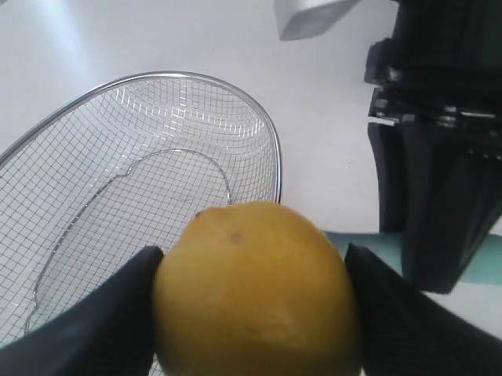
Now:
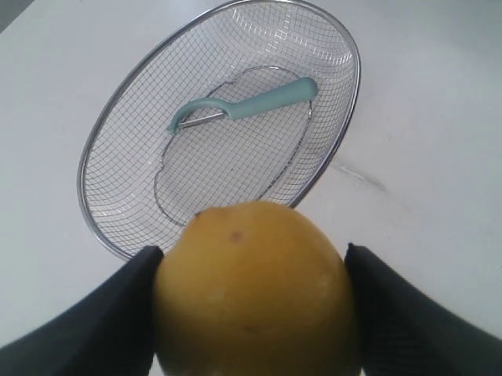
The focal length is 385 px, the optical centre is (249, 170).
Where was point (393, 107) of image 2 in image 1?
[319, 176]
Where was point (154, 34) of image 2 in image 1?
[18, 133]
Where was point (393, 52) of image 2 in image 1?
[303, 118]
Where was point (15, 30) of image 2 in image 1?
out of view
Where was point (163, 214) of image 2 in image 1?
hidden
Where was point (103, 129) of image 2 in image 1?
out of view
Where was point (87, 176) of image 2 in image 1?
out of view
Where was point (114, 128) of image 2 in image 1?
out of view
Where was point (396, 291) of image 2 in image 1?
on the gripper
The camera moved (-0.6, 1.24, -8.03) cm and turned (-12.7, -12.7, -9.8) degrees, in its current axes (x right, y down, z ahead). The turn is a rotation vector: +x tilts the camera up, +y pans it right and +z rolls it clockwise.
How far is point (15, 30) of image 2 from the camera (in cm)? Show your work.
In image 1: out of view, so can't triangulate
Depth ≈ 54.1 cm
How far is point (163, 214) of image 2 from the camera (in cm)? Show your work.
In image 1: hidden, so can't triangulate
Depth ≈ 38.5 cm
